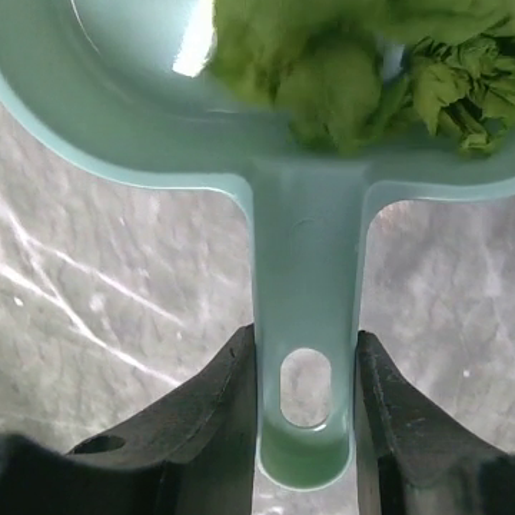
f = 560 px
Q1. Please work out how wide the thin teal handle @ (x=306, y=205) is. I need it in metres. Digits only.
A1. 0.024

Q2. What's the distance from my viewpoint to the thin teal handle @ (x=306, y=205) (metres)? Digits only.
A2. 0.127

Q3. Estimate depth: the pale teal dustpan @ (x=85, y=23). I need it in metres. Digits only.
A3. 0.139

